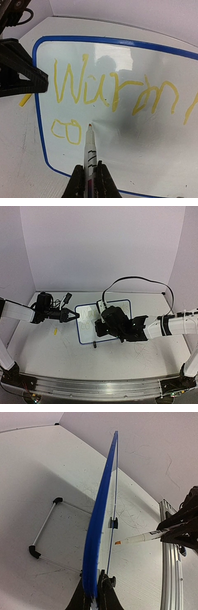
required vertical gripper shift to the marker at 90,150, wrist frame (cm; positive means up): 0.5
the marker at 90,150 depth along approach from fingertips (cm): 1.5
